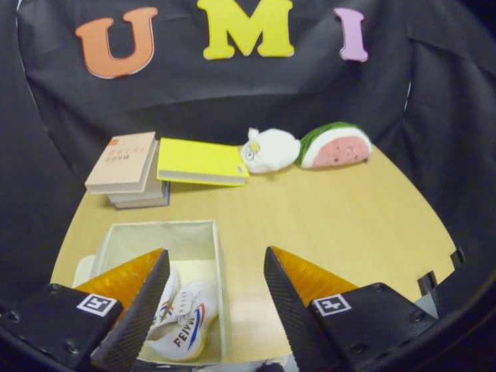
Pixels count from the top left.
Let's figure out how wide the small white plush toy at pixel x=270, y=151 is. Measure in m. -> 0.182 meters
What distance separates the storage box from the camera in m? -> 0.366 meters
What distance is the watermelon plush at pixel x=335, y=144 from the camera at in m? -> 0.579 meters
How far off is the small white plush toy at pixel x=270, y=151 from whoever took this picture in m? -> 0.604 meters
